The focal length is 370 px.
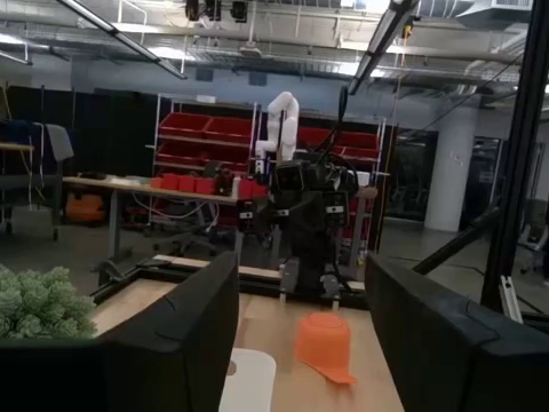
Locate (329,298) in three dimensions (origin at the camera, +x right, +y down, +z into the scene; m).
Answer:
(0.109, 0.181, 0.726)

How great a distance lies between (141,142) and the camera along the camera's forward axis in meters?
4.353

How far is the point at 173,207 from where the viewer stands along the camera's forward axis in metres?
3.802

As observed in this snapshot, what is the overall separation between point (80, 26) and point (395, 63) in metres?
3.915

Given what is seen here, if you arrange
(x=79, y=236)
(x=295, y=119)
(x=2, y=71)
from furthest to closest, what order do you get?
(x=2, y=71) > (x=79, y=236) > (x=295, y=119)

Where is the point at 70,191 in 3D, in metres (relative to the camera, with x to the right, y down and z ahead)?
(-2.327, -0.163, 4.209)

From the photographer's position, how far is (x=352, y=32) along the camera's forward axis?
4.220m

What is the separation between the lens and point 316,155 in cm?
65.6

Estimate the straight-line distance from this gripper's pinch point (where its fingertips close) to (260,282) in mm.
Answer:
698

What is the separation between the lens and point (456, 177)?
5088mm

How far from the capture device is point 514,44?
13.162ft

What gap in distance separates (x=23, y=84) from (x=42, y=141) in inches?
86.19

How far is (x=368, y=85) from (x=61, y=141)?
3.856 metres

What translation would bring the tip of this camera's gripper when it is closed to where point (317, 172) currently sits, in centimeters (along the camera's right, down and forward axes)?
(6.1, -7.7, 51.2)

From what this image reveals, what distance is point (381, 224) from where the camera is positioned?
4407 millimetres

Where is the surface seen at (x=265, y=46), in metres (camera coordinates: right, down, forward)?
(-0.107, -1.990, 4.627)

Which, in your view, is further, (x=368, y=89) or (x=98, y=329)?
(x=368, y=89)

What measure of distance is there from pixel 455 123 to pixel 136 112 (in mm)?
4199

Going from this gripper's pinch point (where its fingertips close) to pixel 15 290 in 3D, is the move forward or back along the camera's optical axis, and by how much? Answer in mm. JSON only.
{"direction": "forward", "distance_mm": 225}

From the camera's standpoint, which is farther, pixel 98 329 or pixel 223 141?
pixel 223 141

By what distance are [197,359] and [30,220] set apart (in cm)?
514.2

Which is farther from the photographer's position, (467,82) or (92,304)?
(467,82)

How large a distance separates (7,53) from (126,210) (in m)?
3.070

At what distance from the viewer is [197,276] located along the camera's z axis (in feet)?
0.283

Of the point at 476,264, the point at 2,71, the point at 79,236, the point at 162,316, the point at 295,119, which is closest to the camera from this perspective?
the point at 162,316

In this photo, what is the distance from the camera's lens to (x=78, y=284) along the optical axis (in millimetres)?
2733

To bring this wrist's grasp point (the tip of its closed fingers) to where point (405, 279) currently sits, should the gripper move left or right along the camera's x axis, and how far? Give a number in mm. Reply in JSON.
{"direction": "right", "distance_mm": 20}
